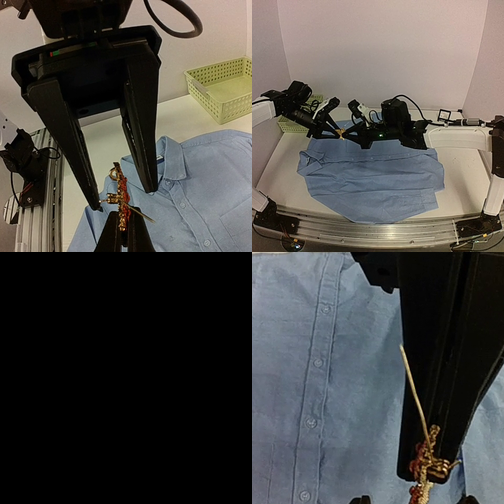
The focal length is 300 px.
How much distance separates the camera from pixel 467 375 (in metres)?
0.085

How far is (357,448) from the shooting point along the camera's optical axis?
343mm

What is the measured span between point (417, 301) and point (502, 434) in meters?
0.316

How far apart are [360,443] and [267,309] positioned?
0.832 ft

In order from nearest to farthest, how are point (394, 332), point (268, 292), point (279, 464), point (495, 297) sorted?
point (495, 297), point (279, 464), point (394, 332), point (268, 292)

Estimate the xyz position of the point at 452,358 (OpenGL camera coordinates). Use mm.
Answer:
(22, 6, -85)

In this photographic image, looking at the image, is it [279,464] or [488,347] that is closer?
[488,347]

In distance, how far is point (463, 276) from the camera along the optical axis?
0.085 m

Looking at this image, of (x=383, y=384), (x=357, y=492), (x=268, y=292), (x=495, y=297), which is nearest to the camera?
(x=495, y=297)

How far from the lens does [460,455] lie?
0.343 m

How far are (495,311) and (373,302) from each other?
1.223 feet

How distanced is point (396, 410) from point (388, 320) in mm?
145

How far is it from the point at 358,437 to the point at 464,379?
0.915 feet

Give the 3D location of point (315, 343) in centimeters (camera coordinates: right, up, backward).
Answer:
(-8.9, 4.8, -41.3)

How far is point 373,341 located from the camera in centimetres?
41.5

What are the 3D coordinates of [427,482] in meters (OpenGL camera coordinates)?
(0.015, -0.033, -0.091)

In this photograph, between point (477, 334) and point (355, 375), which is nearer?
point (477, 334)

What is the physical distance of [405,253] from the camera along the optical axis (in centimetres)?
8.9

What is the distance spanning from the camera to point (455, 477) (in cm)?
33.0

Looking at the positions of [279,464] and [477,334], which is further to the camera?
[279,464]

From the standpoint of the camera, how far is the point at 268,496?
1.027 feet

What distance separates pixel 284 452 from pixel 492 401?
27.0 cm

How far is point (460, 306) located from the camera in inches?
3.30
